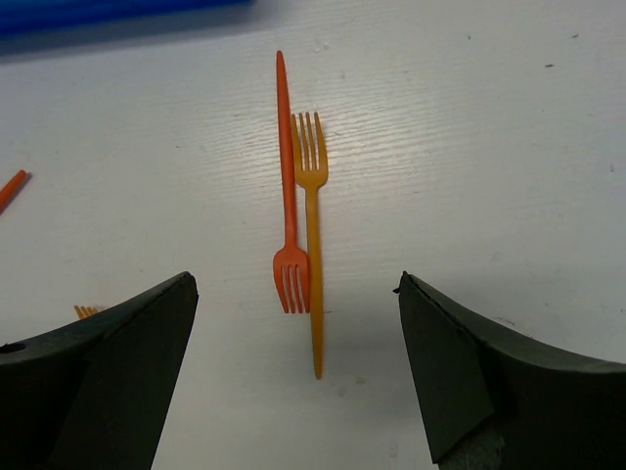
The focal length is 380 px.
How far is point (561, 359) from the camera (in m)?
0.071
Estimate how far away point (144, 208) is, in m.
0.278
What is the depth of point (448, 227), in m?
0.248
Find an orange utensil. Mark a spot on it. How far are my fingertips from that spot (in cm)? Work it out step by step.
Where the fingertips would meet: pixel (297, 283), depth ≈ 14.9 cm
Orange utensil: pixel (311, 164), depth ≈ 25.8 cm
Ahead = object depth - fingertip depth = 25.8 - 14.9 = 10.9 cm
Right of the fingertips ≈ 0.5 cm
Down from the fingertips ≈ -6.8 cm
Straight-line distance = √(ahead² + right² + down²) = √(10.9² + 0.5² + (-6.8)²) = 12.9 cm
